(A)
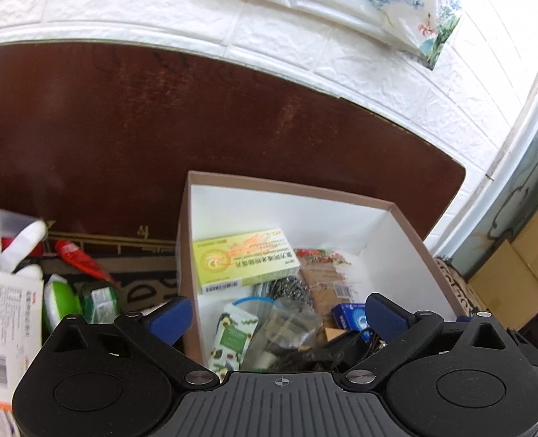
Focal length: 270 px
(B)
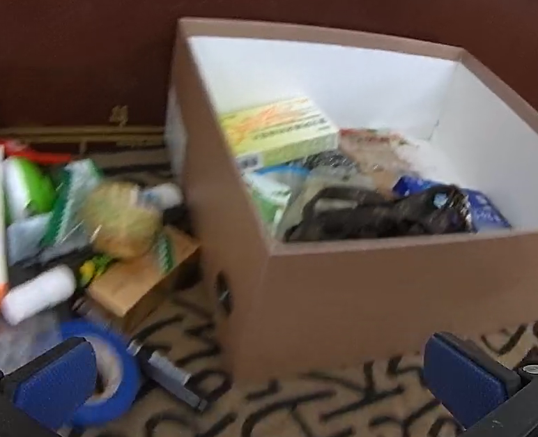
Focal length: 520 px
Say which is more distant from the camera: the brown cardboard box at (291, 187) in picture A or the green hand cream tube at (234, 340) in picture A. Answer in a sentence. Looking at the brown cardboard box at (291, 187) in picture A and the green hand cream tube at (234, 340) in picture A, the one further back is the brown cardboard box.
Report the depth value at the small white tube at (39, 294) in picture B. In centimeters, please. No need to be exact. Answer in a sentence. Along the camera's viewing axis, the small white tube at (39, 294) in picture B is 26 cm out.
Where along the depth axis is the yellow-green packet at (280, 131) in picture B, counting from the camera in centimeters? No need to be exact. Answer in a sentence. By my estimate, the yellow-green packet at (280, 131) in picture B is 45 cm from the camera.
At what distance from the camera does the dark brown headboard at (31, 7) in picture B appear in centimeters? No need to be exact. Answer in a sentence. From where the picture was taken, the dark brown headboard at (31, 7) in picture B is about 36 cm away.
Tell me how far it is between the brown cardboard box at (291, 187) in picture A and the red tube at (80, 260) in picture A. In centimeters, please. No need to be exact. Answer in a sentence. The direct distance between the brown cardboard box at (291, 187) in picture A and the red tube at (80, 260) in picture A works out to 27 cm.
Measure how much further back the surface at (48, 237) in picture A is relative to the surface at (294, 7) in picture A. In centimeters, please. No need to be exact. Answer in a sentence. The depth gap between the surface at (294, 7) in picture A and the farther surface at (48, 237) in picture A is 5 cm.
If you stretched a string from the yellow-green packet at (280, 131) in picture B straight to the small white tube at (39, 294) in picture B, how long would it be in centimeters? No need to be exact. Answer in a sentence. The real-world distance between the yellow-green packet at (280, 131) in picture B and the small white tube at (39, 294) in picture B is approximately 26 cm.
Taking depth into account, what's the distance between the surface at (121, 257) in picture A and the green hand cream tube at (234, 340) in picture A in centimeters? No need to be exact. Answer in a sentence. The direct distance between the surface at (121, 257) in picture A and the green hand cream tube at (234, 340) in picture A works out to 18 cm.
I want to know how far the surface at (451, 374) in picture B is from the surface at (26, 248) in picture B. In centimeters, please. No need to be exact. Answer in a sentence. The direct distance between the surface at (451, 374) in picture B and the surface at (26, 248) in picture B works out to 26 cm.
